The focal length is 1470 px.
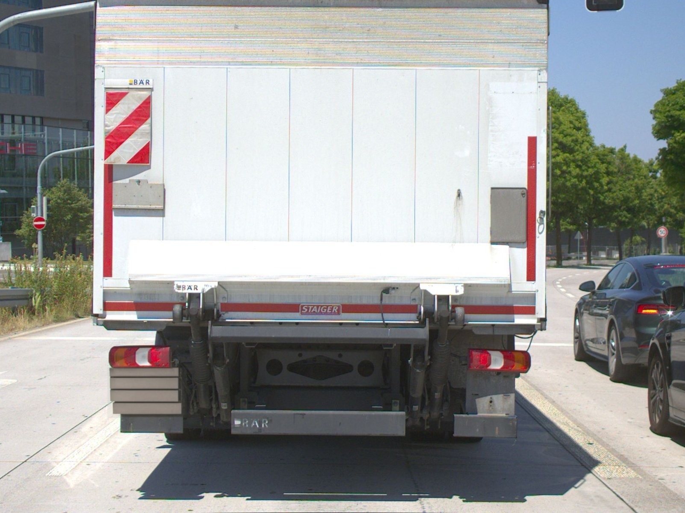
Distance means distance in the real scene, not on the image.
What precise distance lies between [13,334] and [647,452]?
14.0 meters

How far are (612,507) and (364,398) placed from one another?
1562 mm

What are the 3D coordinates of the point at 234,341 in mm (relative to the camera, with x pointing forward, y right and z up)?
(10387, -764, -602)

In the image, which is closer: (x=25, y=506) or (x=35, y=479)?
(x=25, y=506)

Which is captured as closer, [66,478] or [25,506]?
[25,506]

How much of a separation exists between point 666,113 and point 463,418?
67943 millimetres

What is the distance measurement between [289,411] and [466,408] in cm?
104

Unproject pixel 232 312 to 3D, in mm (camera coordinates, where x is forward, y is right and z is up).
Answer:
(8019, -604, -305)

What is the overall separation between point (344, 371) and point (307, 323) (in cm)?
77

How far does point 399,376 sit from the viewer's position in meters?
8.39

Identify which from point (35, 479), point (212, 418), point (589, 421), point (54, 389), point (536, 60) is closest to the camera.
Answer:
point (536, 60)

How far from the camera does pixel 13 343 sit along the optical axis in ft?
68.5

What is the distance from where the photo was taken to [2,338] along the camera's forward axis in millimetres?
21670

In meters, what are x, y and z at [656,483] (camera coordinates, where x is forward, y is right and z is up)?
(9.41, 2.01, -1.44)

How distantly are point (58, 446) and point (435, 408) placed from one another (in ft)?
11.5

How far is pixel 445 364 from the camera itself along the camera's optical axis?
1031 centimetres

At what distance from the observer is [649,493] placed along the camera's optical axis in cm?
899

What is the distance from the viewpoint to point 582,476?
9.64 metres

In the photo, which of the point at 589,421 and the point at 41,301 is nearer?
the point at 589,421

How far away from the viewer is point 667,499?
8871mm

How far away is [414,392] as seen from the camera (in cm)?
868

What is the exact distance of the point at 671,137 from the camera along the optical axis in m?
73.4

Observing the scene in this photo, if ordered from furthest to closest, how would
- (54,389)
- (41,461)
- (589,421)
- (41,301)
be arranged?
(41,301) > (54,389) > (589,421) > (41,461)
